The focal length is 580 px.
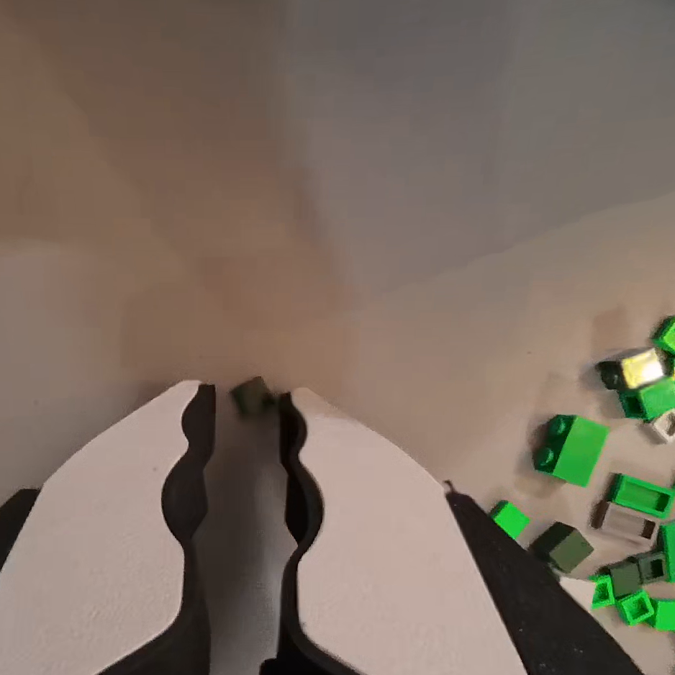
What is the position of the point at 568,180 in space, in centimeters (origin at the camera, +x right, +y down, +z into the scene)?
(5.6, -3.7, 16.8)

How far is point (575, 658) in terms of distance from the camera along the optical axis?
68 mm

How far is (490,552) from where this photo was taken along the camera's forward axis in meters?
0.084

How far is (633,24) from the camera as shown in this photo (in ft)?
0.575

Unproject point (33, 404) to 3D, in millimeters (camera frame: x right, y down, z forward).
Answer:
(-75, 17, 132)

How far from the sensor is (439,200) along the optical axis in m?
0.160

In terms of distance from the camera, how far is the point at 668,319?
0.171m

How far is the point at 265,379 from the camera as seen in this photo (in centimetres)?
14.6

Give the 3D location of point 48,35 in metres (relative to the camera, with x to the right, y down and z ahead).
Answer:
(-0.069, -0.069, 0.141)

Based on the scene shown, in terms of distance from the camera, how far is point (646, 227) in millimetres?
172

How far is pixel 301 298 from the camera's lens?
15.0 cm

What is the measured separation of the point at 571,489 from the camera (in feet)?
0.531
